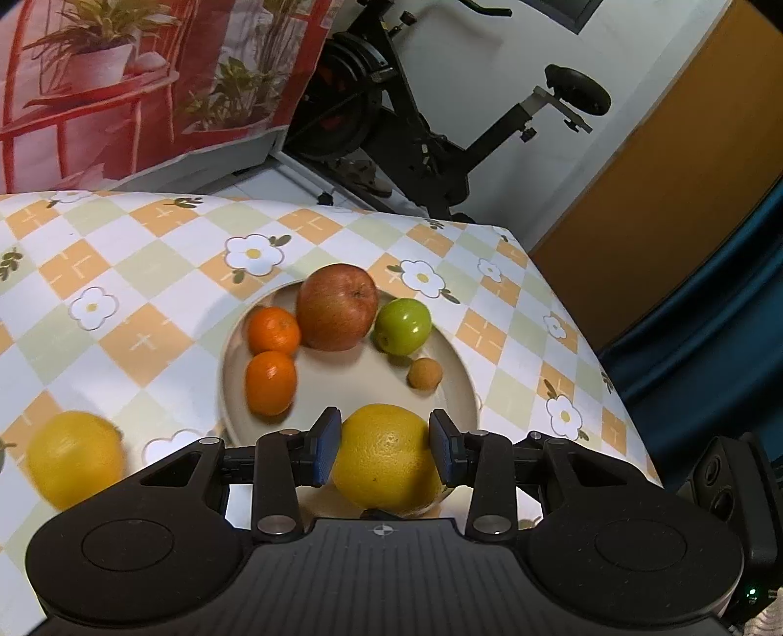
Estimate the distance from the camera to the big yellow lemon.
From the viewpoint of this photo, the big yellow lemon is 14.5 centimetres away.

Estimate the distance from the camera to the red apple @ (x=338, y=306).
From the viewpoint of this photo, the red apple @ (x=338, y=306) is 24.8 centimetres away.

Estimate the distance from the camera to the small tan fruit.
From the viewpoint of this photo, the small tan fruit is 28.8 centimetres away.

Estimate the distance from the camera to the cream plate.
From the viewpoint of this photo, the cream plate is 29.7 centimetres away.

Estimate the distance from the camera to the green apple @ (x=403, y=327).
From the viewpoint of this photo, the green apple @ (x=403, y=327) is 28.2 centimetres away.

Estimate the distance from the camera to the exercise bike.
From the viewpoint of this photo, the exercise bike is 105.2 centimetres away.

